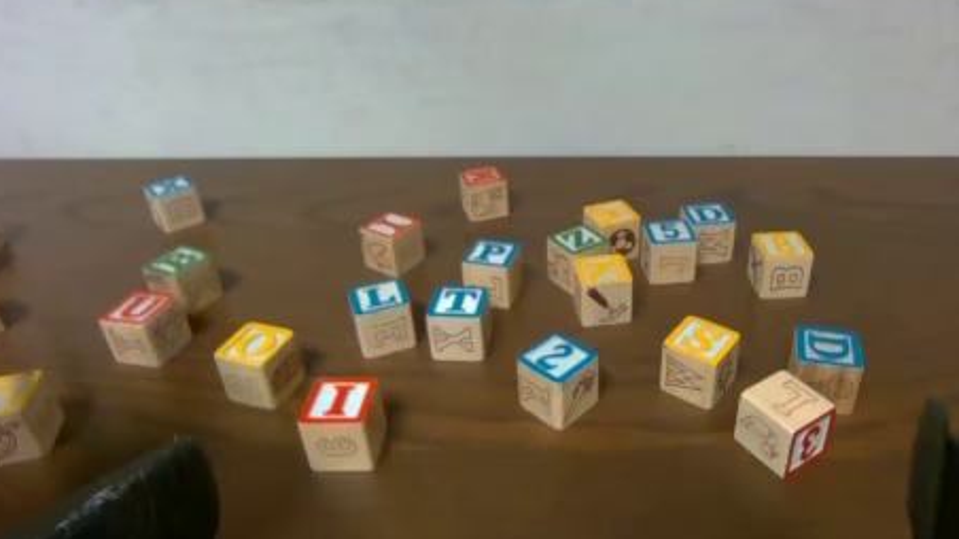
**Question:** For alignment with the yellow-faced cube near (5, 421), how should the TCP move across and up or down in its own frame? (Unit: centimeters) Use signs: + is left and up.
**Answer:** 25.2, -12.8

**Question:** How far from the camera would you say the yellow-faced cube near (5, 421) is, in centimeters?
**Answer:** 31.0

